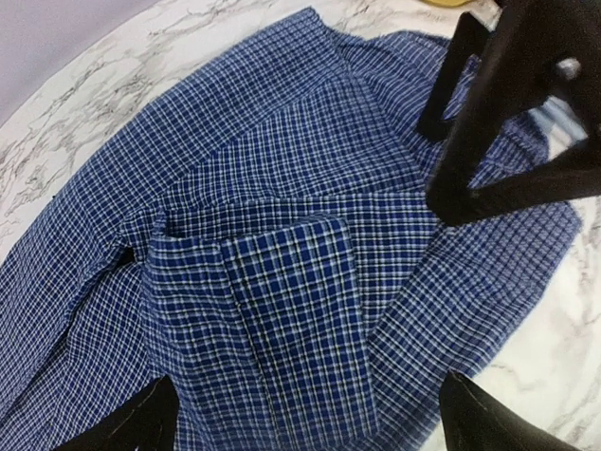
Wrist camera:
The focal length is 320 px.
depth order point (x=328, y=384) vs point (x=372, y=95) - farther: point (x=372, y=95)
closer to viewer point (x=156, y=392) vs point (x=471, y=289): point (x=156, y=392)
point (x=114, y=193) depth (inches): 7.5
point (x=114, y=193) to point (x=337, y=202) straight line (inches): 5.8
